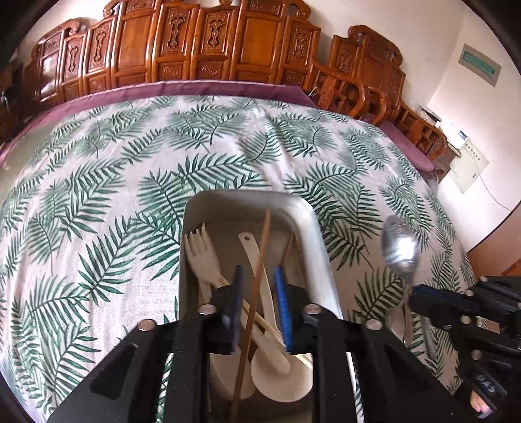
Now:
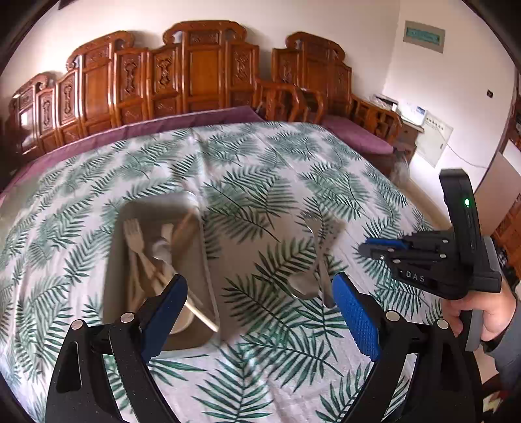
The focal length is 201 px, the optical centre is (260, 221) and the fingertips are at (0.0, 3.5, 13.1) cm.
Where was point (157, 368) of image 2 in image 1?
out of view
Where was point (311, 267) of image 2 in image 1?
[400, 303]
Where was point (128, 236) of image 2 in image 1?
[193, 257]
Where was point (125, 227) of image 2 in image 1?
[191, 243]
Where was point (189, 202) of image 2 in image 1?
[297, 211]
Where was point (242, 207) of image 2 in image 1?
[336, 219]
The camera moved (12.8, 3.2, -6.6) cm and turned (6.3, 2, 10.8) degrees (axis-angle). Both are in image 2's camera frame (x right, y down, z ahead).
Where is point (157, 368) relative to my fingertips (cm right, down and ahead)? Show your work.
In image 1: out of view, so can't triangulate
Estimated depth ≈ 15.2 cm
Right of the camera ≈ -11.2 cm
Down from the camera ≈ 16.0 cm
Offset = (right, down, depth) − fingertips = (-11.2, 16.0, 15.2) − (0.0, 3.5, 13.1) = (-11.2, 12.5, 2.1) cm
If I closed now, would that point be between the fingertips? no
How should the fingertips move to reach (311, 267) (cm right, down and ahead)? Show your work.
In image 1: (400, 303)
Lens distortion: too large to triangulate
Estimated depth ≈ 27.1 cm
Right of the camera ≈ 7.3 cm
Down from the camera ≈ 6.4 cm
Offset = (right, down, depth) − fingertips = (7.3, 6.4, 27.1) − (0.0, 3.5, 13.1) = (7.3, 2.9, 14.0) cm
If I closed now, would that point be between the fingertips? no
